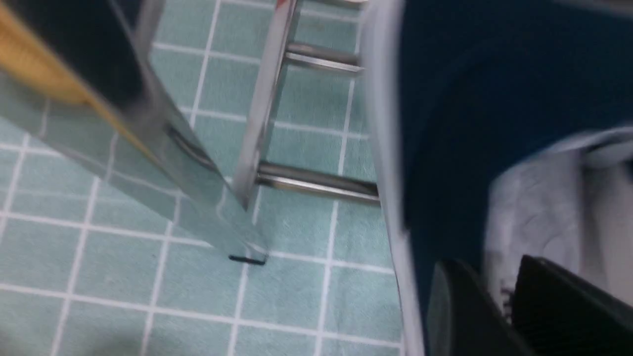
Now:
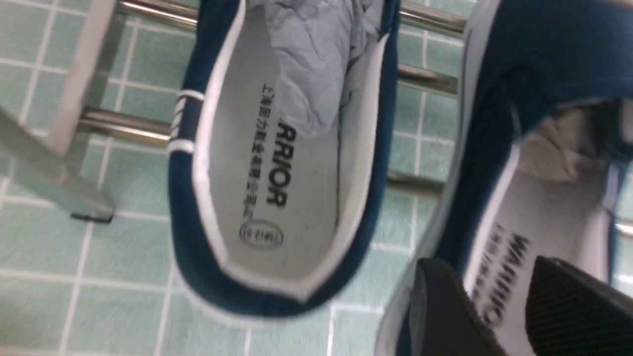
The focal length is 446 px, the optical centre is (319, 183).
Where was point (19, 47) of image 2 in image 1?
[177, 95]
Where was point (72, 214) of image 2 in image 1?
[229, 256]
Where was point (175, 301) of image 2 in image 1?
[325, 345]
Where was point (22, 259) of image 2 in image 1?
[187, 299]
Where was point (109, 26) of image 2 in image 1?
[278, 79]
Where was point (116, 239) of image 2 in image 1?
[270, 279]
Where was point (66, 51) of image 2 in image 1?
[218, 96]
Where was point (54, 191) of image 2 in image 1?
[230, 243]
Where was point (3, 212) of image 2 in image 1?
[168, 253]
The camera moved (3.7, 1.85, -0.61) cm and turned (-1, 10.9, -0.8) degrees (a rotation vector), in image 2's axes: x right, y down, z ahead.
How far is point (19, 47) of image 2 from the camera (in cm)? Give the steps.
Match in image 1: (177, 95)
Lens distortion: small
Without the rotation = (177, 95) rotated by (1, -10.9, 0.8) degrees = (77, 76)
Parallax in x = 77 - 19 = 58 px
Pixels from centre = 77 - 319 = -242 px
Depth = (focal length * move right - pixels from centre * move ahead) / parallax = (446 * 3.7 - (-242) * (-0.61)) / 58 = (1650.2 - 147.62) / 58 = 1502.58 / 58 = 25.9 cm
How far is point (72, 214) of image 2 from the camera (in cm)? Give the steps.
Match in image 1: (229, 256)
Lens distortion: small
Without the rotation = (229, 256) rotated by (1, -10.9, 0.8) degrees = (135, 250)
Parallax in x = 135 - 72 = 63 px
Pixels from centre = 135 - 319 = -184 px
Depth = (focal length * move right - pixels from centre * move ahead) / parallax = (446 * 3.7 - (-184) * (-0.61)) / 63 = (1650.2 - 112.24) / 63 = 1537.96 / 63 = 24.4 cm
